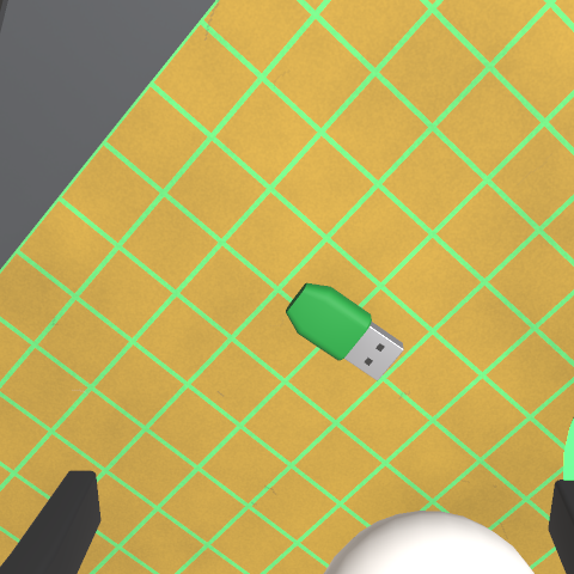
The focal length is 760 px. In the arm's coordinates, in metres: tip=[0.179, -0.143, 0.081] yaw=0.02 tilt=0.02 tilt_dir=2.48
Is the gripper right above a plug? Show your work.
Plug: pixel (342, 329)
Going straight down, the gripper lands at: (333, 341)
Error right in the image ≈ 0.002 m
Error up in the image ≈ 0.004 m
Image right, in the arm's axes = (cos(yaw), sin(yaw)) = (cos(0.02), sin(0.02)) = (1.000, 0.020)
Image up, in the arm's axes = (-sin(yaw), cos(yaw)) = (-0.020, 1.000)
Move = error right × image right + error up × image up = 0.002 × (1.000, 0.020) + 0.004 × (-0.020, 1.000) = (0.002, 0.004) m
Goal = tip + move = (0.179, -0.143) + (0.002, 0.004) = (0.181, -0.139) m
Distance to move = √(0.002² + 0.004²) = 0.004 m
Lined up (within 0.02 m)? 0.004 < 0.02, so yes
